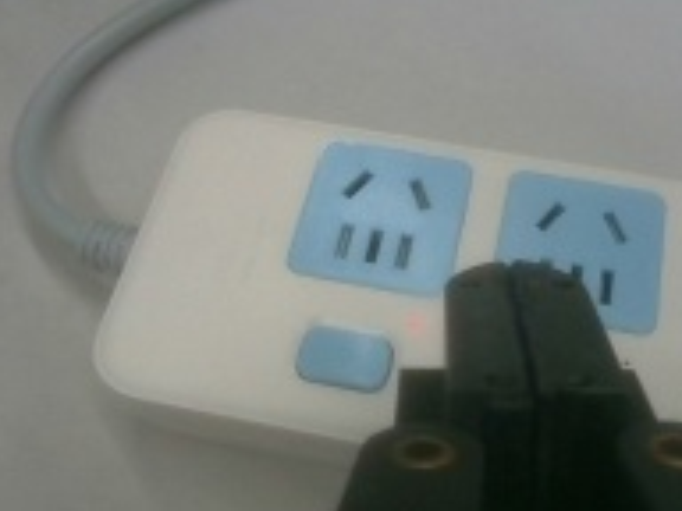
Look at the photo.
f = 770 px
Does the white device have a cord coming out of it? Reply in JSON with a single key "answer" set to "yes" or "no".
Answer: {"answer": "yes"}
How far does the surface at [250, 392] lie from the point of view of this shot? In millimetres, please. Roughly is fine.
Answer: 149
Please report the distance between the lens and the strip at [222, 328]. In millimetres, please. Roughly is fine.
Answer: 156
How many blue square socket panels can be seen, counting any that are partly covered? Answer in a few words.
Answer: Two socket panels
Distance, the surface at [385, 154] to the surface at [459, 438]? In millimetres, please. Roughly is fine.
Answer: 105
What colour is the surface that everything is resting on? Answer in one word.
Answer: Grey
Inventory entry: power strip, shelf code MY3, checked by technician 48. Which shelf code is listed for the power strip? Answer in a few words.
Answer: Shelf code MY3
